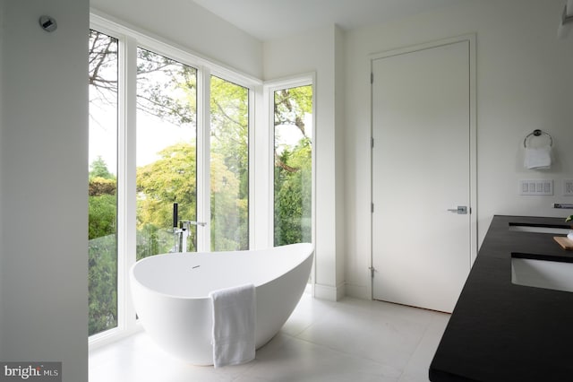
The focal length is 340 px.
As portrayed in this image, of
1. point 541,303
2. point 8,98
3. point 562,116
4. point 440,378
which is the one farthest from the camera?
point 562,116

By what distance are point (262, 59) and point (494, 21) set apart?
7.34 feet

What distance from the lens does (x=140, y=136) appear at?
268 centimetres

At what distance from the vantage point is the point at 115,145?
2527 millimetres

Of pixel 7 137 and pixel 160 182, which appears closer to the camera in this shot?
pixel 7 137

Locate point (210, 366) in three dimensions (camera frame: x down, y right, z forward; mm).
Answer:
(1118, -483, 2186)

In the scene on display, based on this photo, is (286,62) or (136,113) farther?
(286,62)

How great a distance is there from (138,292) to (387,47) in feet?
9.82

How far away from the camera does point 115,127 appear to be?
2527mm

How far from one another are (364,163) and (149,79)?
2100 mm

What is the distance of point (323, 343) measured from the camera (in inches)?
99.0

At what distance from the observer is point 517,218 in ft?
8.46

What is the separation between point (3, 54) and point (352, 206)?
2.95 m

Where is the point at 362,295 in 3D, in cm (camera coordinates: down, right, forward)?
(106, 77, 347)

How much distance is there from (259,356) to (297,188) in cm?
183

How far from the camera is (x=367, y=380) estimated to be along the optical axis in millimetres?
2039

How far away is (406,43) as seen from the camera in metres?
3.19

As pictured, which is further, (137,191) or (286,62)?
(286,62)

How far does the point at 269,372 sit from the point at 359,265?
1.64 meters

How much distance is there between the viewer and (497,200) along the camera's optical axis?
2.82 metres

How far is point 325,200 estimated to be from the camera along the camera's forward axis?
3.45 meters

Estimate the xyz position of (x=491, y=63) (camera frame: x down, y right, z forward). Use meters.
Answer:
(-1.05, 1.70, 2.83)

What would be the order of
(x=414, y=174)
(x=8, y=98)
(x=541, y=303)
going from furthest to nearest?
(x=414, y=174) → (x=8, y=98) → (x=541, y=303)
